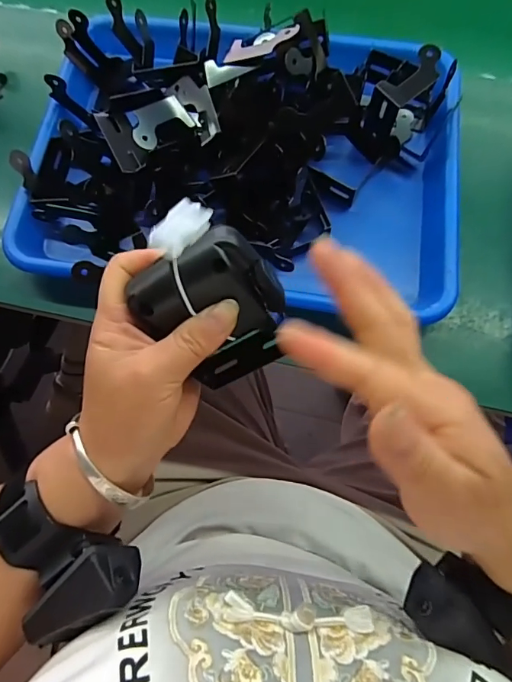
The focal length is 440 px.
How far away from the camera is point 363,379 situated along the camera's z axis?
0.187 meters

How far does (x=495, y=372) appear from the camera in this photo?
334 mm

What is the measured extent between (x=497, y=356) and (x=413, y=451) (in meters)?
0.207

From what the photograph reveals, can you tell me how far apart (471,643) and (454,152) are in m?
0.320

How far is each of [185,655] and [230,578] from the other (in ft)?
0.212

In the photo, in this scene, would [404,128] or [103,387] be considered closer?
[103,387]

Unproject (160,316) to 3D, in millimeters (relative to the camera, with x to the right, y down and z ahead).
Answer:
(-49, -13, 226)

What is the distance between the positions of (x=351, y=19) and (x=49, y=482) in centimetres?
68.1

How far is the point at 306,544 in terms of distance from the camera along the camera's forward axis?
15.14 inches

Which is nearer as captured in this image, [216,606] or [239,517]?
[216,606]

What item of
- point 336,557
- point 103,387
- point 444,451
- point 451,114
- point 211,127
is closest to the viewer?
point 444,451

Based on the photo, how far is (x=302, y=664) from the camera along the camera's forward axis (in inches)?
8.64

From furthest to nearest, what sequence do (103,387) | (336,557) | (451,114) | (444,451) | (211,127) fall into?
(336,557)
(451,114)
(211,127)
(103,387)
(444,451)

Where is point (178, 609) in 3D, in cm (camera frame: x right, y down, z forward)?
(-4.0, 13.7, 23.2)

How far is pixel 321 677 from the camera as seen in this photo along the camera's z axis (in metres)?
0.214

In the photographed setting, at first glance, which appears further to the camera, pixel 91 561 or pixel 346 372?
pixel 91 561

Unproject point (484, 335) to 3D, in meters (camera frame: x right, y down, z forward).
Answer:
(0.168, -0.005, 0.329)

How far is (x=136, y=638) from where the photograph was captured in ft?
0.695

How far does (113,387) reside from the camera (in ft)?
0.733

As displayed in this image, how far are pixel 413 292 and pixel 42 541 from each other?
0.954 feet

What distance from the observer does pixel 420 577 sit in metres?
0.249

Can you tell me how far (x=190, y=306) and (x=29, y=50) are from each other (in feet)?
1.215

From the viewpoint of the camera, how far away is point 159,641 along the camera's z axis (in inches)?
8.32
